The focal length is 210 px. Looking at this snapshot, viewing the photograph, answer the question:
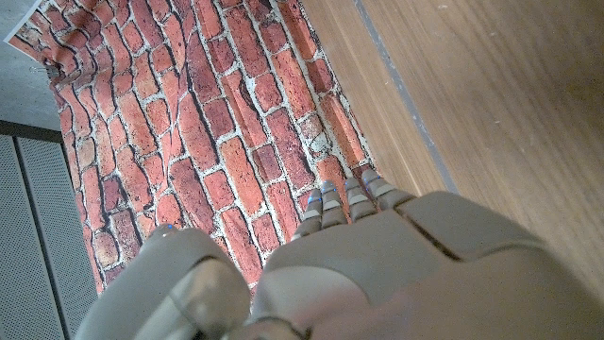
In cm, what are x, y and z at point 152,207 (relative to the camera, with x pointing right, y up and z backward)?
(-41.7, -8.3, -60.4)

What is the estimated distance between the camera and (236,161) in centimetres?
52.8

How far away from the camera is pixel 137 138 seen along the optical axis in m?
0.611

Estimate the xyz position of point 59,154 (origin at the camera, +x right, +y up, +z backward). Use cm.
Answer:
(-136.5, 11.3, -120.7)

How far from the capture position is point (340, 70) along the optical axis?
1.526 ft

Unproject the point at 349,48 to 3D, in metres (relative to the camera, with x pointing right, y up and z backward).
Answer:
(0.088, 0.196, -0.353)

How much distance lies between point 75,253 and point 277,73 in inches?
54.76

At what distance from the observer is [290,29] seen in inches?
21.80

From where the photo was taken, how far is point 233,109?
0.535 metres

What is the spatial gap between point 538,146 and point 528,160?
11 mm

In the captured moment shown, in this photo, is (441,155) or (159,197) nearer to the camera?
(441,155)

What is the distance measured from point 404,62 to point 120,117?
0.755 meters

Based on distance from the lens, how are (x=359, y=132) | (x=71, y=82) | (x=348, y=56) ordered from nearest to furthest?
(x=348, y=56)
(x=359, y=132)
(x=71, y=82)

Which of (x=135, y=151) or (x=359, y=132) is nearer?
(x=359, y=132)

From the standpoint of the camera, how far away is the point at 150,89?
623 mm

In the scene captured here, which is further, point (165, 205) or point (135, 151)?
point (135, 151)

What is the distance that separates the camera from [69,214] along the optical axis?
1133 mm

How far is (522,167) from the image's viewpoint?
13.9cm

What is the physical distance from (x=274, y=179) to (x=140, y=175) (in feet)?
1.329

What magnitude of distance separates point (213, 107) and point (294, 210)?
31.4cm

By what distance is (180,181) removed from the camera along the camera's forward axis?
522 mm

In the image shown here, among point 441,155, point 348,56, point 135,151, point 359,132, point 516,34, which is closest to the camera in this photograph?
point 516,34

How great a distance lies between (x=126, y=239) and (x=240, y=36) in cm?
59.8
